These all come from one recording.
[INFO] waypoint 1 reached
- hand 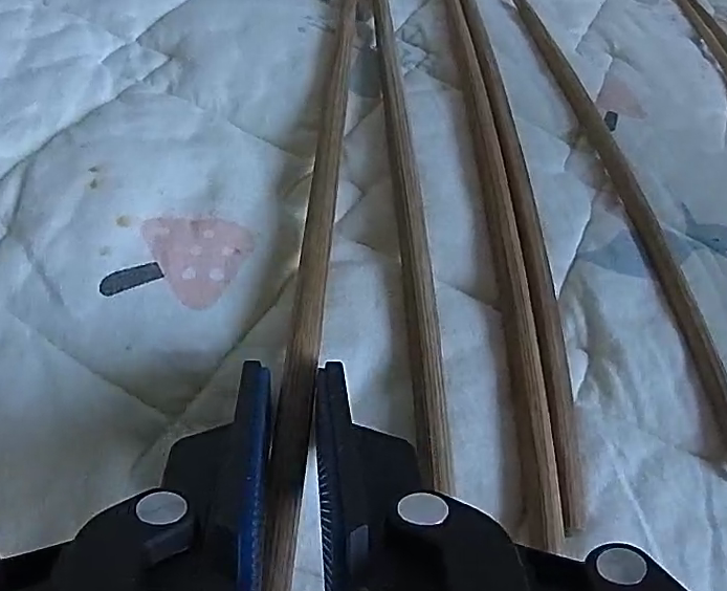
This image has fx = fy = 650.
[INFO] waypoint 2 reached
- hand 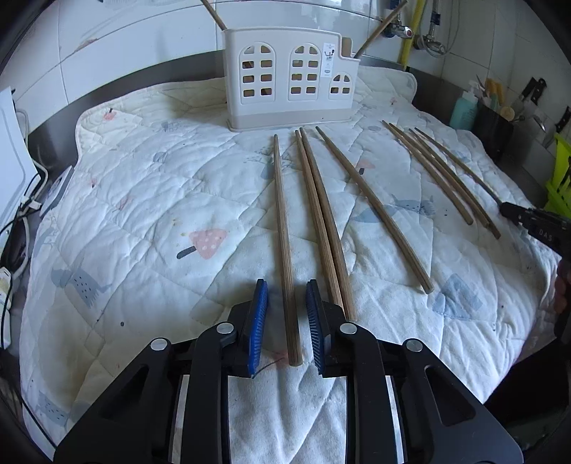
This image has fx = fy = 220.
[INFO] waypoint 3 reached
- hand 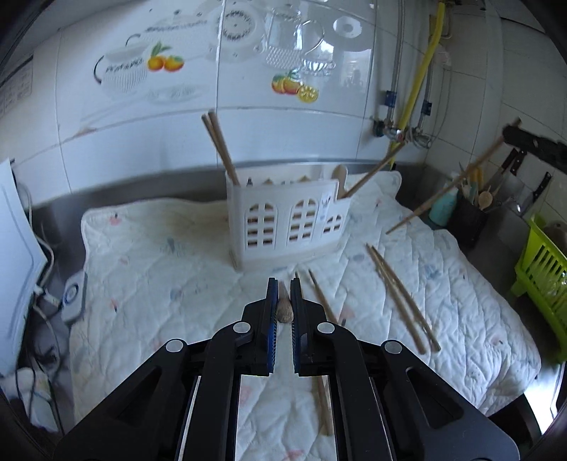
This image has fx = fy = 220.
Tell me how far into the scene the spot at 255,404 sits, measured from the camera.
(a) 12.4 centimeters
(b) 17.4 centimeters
b
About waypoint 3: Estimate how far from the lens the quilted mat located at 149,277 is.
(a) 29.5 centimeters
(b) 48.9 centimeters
a
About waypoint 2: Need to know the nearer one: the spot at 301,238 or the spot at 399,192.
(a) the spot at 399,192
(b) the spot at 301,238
b
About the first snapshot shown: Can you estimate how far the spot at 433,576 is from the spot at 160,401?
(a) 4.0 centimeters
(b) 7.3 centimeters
b
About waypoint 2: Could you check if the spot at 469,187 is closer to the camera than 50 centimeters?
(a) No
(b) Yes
b
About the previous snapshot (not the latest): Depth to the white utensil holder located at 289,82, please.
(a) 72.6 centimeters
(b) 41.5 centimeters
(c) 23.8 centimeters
c
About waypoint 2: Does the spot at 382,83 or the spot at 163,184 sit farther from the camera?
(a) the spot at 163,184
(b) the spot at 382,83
b
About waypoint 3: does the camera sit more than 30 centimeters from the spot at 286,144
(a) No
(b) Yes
b
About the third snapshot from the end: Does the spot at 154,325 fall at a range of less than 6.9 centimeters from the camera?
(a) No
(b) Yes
a
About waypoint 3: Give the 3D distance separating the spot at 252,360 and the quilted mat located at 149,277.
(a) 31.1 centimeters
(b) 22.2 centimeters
a
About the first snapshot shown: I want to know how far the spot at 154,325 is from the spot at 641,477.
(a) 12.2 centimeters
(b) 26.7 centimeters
a
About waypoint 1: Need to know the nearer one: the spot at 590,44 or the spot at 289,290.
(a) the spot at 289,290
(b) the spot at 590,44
a
